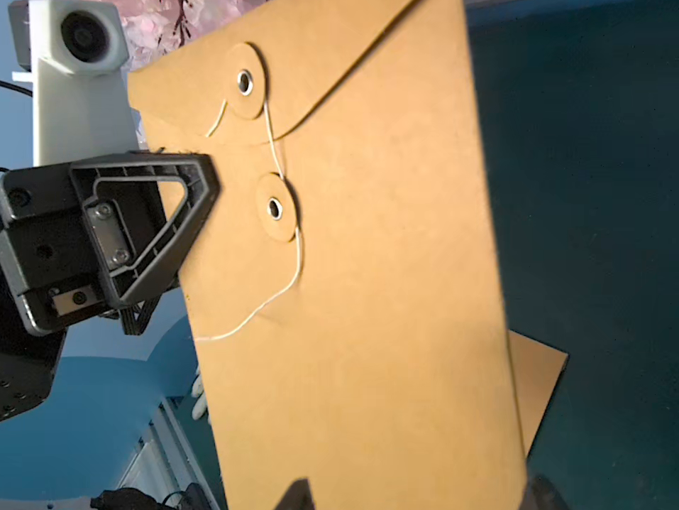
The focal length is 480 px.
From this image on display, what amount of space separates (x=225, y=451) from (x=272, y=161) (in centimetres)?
14.9

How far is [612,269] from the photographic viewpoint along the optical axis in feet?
1.27

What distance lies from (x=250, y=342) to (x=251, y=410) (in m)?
0.03

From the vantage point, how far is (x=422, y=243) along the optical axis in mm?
134

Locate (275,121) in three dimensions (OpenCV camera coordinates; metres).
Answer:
(-0.020, -0.043, 0.166)

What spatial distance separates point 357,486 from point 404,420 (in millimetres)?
41

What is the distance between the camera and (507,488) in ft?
0.44

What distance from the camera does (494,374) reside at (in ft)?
0.42

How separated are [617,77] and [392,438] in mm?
477

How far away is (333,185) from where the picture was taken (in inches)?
6.07

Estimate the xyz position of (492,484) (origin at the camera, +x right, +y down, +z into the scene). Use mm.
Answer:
(46, 63, 137)

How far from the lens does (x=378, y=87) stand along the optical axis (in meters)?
0.13

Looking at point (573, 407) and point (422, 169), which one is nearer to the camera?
point (422, 169)

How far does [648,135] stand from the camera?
0.41 metres

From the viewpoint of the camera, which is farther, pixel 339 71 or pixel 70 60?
pixel 70 60

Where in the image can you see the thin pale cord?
[271,138]

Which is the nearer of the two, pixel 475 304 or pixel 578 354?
pixel 475 304

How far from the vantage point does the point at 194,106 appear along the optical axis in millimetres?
198
